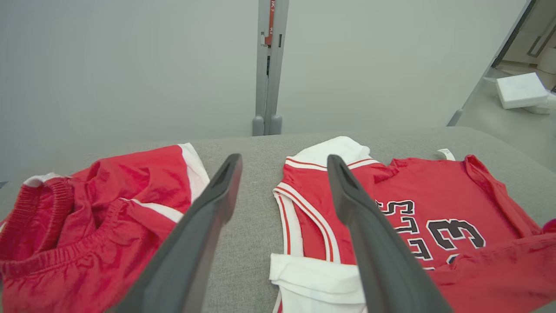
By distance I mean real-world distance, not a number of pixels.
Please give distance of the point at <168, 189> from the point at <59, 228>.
roughly 10.3 centimeters

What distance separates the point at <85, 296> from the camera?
roughly 17.2 centimeters

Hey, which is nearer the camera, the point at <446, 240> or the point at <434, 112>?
the point at <446, 240>

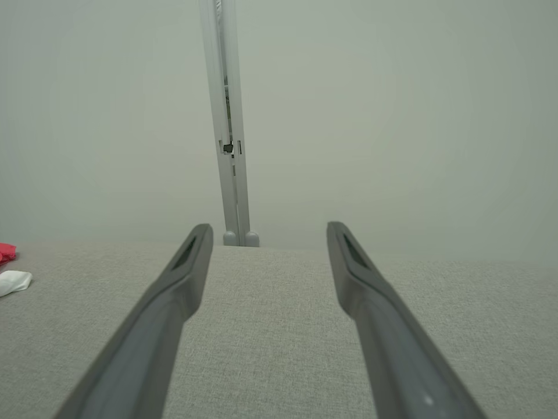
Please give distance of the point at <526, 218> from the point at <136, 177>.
roughly 103.4 centimeters

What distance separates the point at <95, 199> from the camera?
roughly 85.1 centimeters

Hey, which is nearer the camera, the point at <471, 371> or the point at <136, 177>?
the point at <471, 371>

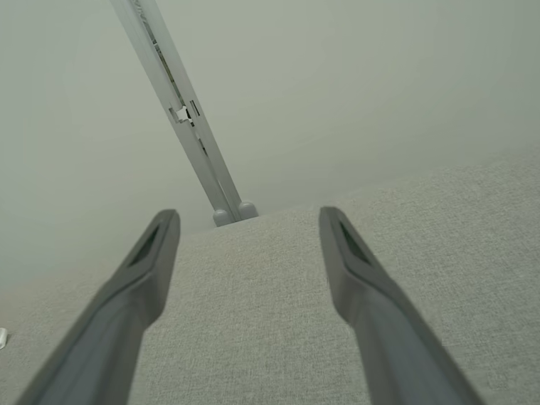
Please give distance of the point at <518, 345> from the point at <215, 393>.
roughly 20.4 centimeters

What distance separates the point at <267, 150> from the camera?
roughly 77.4 centimeters

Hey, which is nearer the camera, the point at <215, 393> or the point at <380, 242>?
the point at <215, 393>

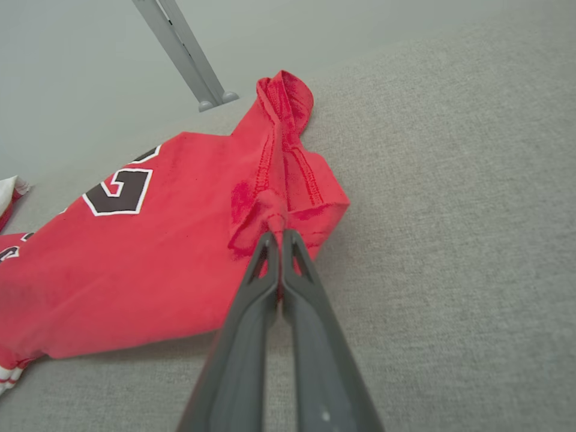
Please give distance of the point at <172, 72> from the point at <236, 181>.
roughly 60.0 centimeters

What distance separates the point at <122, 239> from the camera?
roughly 18.5 centimeters

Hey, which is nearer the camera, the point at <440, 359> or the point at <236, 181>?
the point at <440, 359>

